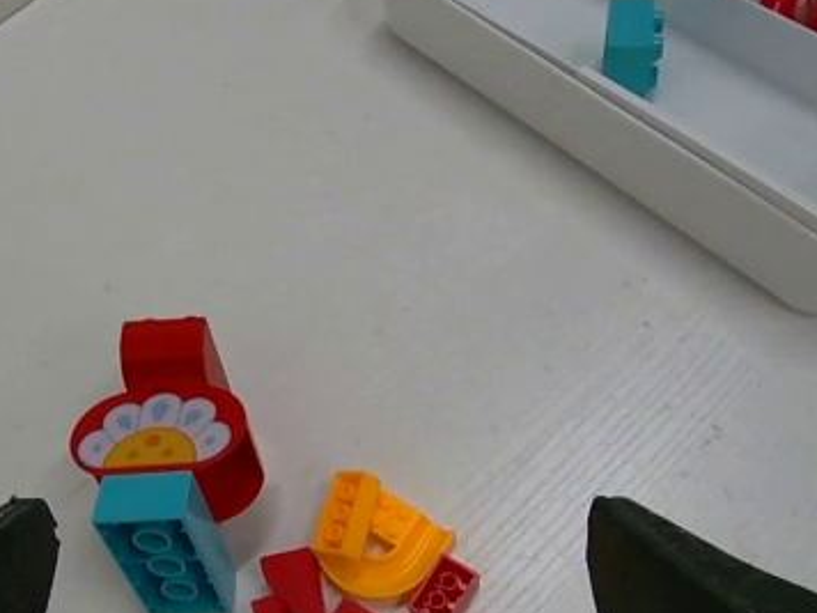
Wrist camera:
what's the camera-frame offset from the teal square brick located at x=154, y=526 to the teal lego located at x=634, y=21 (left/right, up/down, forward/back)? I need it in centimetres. Right by 18.5 cm, up by 20.4 cm, forward by 8.5 cm.
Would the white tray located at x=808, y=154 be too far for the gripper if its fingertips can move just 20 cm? Yep.
